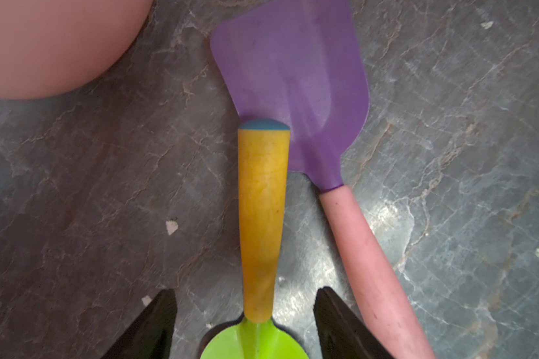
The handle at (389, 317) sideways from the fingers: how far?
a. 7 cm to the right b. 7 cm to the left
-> a. 7 cm to the right
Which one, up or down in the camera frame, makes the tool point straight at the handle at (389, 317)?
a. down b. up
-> a. down
